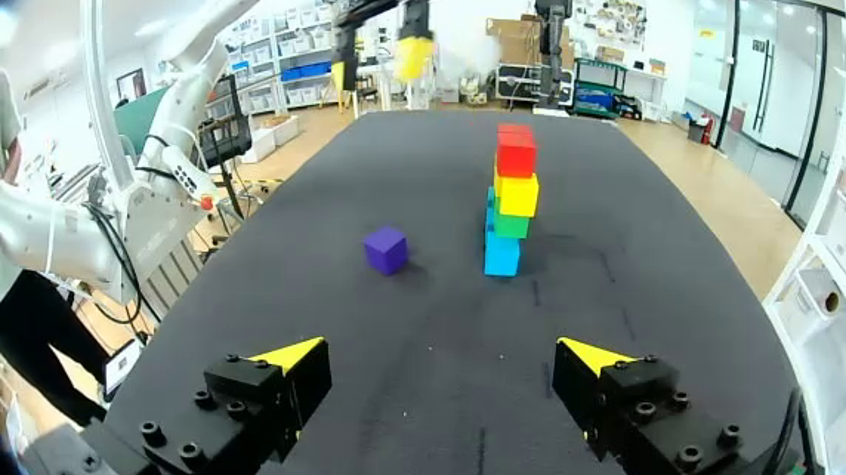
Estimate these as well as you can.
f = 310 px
Prompt: width of the small purple cube at <386, 244>? Roughly is fine.
Response: about 4 centimeters

Prompt: Quick one: depth of the green cube at <508, 225>? Roughly is fine.
Response: about 27 centimeters

